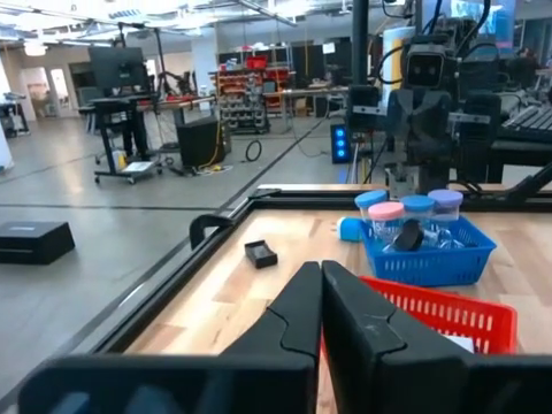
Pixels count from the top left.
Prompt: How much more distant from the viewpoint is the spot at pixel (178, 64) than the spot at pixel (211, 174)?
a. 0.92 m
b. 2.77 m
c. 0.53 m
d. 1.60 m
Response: a

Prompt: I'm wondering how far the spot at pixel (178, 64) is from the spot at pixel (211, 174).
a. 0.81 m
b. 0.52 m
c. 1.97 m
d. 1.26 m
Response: c

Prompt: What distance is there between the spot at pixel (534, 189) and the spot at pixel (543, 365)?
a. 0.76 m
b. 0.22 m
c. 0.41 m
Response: a

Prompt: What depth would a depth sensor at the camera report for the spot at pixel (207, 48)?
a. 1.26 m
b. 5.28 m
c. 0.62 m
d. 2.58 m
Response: b

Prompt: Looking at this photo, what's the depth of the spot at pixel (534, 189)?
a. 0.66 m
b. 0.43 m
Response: a

